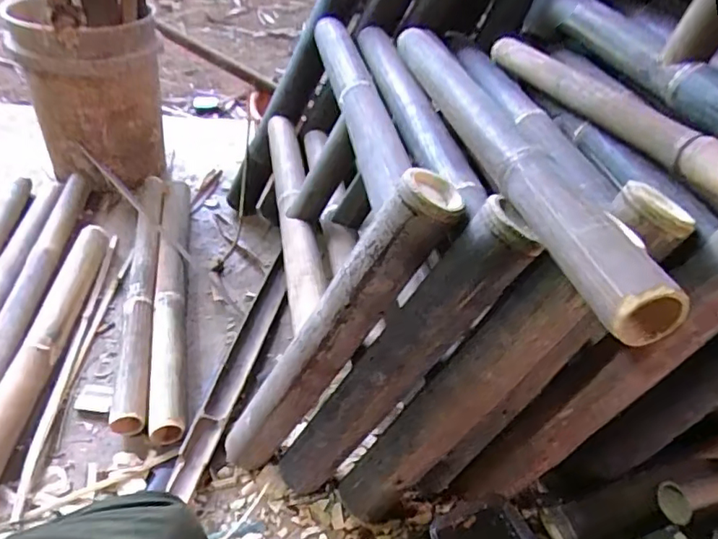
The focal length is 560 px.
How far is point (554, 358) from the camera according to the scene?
62.4 centimetres

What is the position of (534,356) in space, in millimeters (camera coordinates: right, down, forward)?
(185, 91, 589)

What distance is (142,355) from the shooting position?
0.885m

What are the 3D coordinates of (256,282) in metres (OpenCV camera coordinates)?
(-0.195, 0.026, 1.071)

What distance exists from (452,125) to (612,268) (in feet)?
1.048

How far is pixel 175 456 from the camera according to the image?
796mm

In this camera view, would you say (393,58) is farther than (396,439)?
Yes

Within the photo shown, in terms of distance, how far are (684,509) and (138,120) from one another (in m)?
1.152

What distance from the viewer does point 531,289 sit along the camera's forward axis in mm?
558

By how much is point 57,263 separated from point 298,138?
1.623 feet

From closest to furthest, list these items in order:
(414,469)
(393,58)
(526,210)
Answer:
(526,210), (414,469), (393,58)

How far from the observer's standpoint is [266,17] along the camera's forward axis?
2252 mm

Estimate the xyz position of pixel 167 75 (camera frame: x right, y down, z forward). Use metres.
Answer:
(-0.669, -0.677, 1.956)

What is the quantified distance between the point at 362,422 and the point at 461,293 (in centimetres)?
22.6

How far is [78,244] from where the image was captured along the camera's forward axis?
103.2 cm

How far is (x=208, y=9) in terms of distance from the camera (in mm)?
2177

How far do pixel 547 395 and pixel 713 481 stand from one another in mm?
250

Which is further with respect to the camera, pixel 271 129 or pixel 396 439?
pixel 271 129

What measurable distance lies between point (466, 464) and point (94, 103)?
938 millimetres

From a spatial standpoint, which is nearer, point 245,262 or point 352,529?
point 352,529

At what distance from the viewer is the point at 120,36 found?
964mm

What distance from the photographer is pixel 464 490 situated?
2.584 feet

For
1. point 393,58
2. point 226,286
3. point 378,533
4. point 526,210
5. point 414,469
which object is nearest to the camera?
point 526,210
